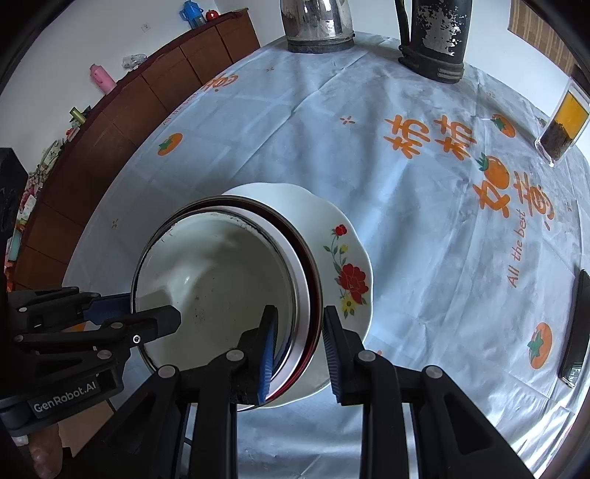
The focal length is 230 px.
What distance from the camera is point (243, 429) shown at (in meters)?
0.16

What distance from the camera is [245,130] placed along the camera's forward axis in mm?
282

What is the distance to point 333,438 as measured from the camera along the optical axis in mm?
148

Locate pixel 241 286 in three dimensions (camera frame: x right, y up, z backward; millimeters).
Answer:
(-38, -23, -151)

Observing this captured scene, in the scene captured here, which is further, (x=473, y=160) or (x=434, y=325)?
(x=473, y=160)

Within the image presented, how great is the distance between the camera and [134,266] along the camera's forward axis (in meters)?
0.25

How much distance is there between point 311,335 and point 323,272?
7.7 cm

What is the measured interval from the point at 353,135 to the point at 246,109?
0.18 meters

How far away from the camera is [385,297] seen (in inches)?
7.14

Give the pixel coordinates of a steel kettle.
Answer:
(316, 26)

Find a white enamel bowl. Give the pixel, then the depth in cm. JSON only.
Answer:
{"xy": [214, 287], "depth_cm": 15.5}

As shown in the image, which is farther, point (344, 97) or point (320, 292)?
point (344, 97)

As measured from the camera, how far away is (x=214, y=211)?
0.397 ft

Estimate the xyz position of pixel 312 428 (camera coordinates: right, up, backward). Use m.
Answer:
(0.013, -0.154, -0.155)

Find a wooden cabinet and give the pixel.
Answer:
(110, 122)

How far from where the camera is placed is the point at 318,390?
0.423 ft

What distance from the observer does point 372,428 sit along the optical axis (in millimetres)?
44

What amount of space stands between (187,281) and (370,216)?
16.9 centimetres

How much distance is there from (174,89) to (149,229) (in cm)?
188.7

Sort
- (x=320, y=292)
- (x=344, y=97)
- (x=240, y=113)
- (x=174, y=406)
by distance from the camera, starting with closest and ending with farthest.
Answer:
(x=174, y=406)
(x=320, y=292)
(x=344, y=97)
(x=240, y=113)

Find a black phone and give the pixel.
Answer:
(575,324)

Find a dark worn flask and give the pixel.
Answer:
(435,40)

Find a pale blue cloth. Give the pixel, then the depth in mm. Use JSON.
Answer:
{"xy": [405, 220], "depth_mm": 199}
